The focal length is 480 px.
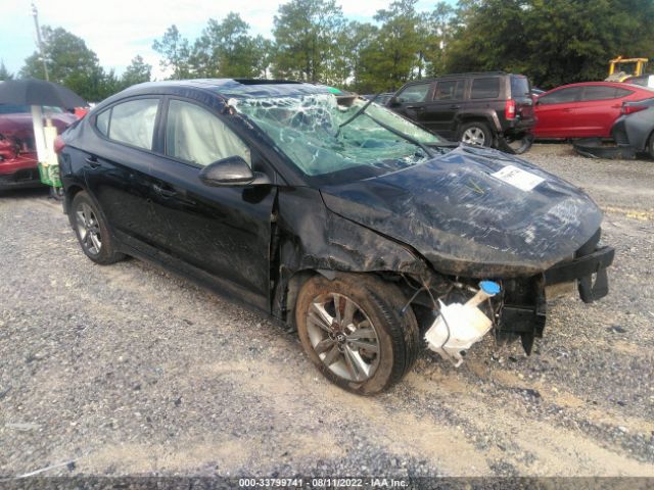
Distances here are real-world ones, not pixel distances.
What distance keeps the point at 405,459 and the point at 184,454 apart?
102cm

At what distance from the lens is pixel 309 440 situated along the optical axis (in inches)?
91.4

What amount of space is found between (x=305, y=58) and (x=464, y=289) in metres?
47.7

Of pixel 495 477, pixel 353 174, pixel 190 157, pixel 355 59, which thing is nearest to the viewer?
pixel 495 477

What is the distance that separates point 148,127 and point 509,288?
2714mm

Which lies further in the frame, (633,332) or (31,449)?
(633,332)

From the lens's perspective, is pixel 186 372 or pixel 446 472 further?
pixel 186 372

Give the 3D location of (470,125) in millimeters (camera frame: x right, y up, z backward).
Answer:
(3110, 2601, -10414)

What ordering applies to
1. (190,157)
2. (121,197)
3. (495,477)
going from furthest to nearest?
(121,197), (190,157), (495,477)

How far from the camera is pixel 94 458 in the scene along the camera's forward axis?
2217mm

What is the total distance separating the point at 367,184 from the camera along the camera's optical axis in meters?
2.56

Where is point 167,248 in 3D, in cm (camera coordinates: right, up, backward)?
(-116, -3, -347)

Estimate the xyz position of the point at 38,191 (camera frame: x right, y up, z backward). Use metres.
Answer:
(-4.79, 0.89, -7.98)

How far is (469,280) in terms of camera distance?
7.65 feet

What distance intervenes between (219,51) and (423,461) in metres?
62.4

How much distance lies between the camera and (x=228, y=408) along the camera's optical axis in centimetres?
254

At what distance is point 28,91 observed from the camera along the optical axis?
6062 mm

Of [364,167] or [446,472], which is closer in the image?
[446,472]

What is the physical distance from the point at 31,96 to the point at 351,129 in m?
4.87

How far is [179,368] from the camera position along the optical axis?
9.53ft

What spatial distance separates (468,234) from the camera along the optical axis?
228cm

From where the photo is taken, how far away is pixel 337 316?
2543 mm

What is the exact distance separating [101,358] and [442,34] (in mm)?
49418
